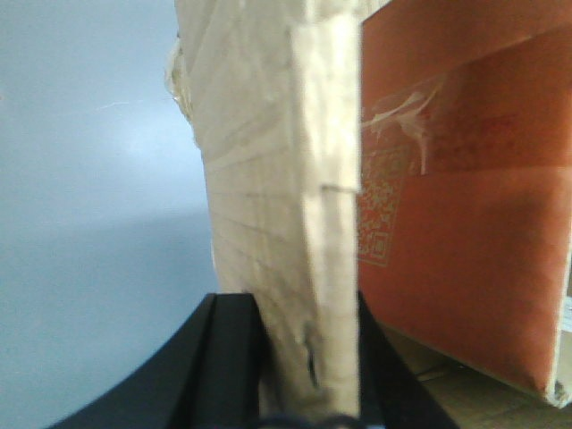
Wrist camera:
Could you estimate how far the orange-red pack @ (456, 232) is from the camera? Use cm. about 17.1 centimetres
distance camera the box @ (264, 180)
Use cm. about 9.4 centimetres
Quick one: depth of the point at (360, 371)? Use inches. about 3.1 inches
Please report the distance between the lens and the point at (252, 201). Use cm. about 10.6 centimetres
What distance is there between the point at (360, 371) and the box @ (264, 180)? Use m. about 0.041 metres
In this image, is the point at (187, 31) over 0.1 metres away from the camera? yes
